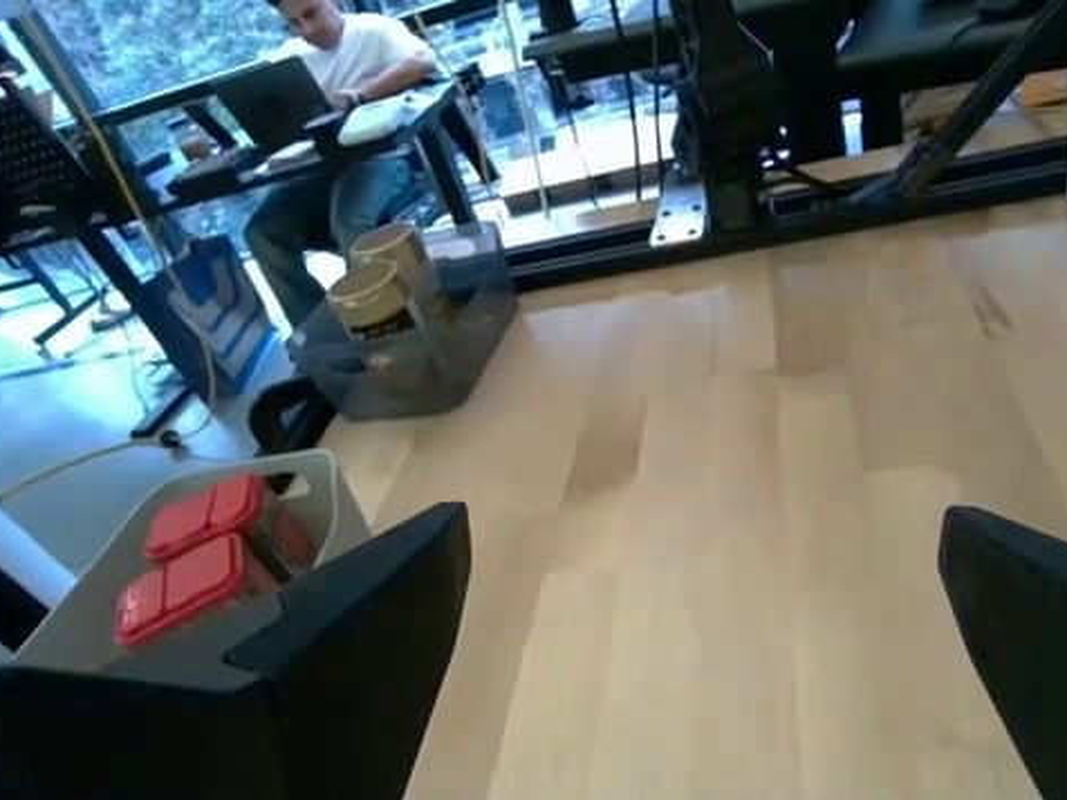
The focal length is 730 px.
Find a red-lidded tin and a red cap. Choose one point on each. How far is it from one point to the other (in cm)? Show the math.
Red-lidded tin: pixel (211, 579), depth ≈ 36.7 cm
Red cap: pixel (220, 507), depth ≈ 41.5 cm
Offset across the image ≈ 3.7 cm
Depth offset = 41.5 − 36.7 = 4.8 cm
Total distance = √(offset across the image² + depth offset²) = √(3.7² + 4.8²) = 6.1 cm
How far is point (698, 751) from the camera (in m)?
0.32
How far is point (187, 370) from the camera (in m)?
2.73
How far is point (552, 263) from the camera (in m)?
0.72
